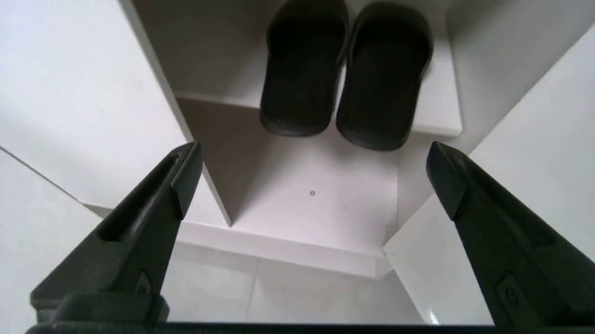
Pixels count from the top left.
depth at the point at 522,35:
21.5 cm.
camera range to the point at 408,304:
50.5 cm.
nearer to lens (the point at 545,64 / the point at 490,26):
The point at 545,64.
depth reading for the point at 500,52:
23.9 cm.
